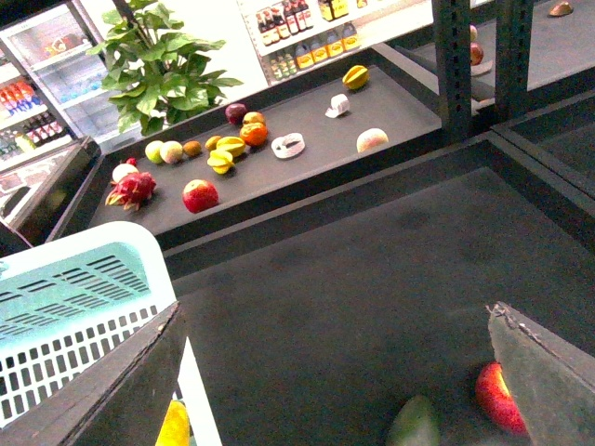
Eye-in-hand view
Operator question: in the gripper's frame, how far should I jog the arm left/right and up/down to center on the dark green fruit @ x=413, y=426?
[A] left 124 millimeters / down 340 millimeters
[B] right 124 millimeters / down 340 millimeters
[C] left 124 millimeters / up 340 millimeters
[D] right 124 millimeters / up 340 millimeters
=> B
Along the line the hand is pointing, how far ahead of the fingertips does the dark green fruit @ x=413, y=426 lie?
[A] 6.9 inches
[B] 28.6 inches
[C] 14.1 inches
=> A
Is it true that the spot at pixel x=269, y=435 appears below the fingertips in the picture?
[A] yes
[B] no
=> A
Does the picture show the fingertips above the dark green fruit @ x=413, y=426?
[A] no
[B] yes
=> B
